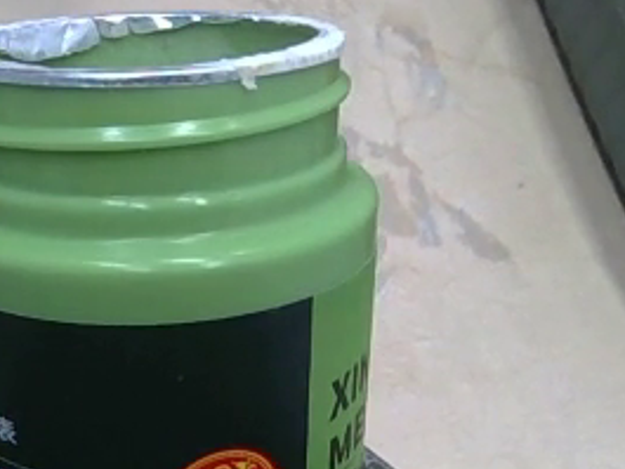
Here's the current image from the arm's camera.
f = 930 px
Q: distance camera the spot at (423, 397)
Options: 0.333 m | 0.201 m
A: 0.333 m
Q: From where this photo was taken, how far away is the spot at (71, 114)?
Options: 0.112 m | 0.078 m
A: 0.078 m
Q: the spot at (354, 309) further from lens than the spot at (430, 420)
Options: No | Yes
A: No
Q: Distance from camera: which is greater, the spot at (67, 185) or the spot at (593, 5)?
Options: the spot at (593, 5) | the spot at (67, 185)
A: the spot at (593, 5)
Q: Between the spot at (369, 420) and the spot at (593, 5), how far is it?
Options: 0.354 m | 0.203 m
A: 0.203 m
Q: If I'm looking through this camera, how far away is the spot at (369, 420)?
Options: 0.207 m | 0.321 m
A: 0.321 m
